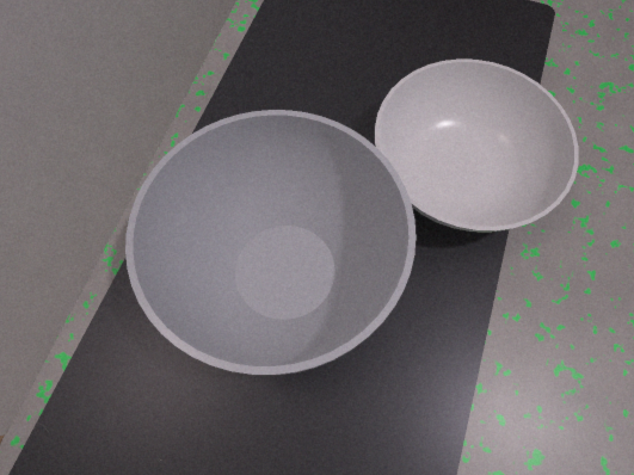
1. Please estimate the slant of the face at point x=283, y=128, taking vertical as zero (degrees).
8 deg.
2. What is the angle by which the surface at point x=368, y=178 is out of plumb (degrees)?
16 deg.
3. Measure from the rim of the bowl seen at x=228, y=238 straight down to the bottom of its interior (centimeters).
7.5 cm.
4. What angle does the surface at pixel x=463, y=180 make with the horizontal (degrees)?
0 deg.
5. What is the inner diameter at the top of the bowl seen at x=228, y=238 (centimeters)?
15.5 cm.
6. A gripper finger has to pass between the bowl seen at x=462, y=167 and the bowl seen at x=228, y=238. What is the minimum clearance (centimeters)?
1.7 cm.
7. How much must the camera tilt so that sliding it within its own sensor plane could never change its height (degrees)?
24 deg.
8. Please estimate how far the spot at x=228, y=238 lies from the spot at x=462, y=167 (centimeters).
19.6 cm.
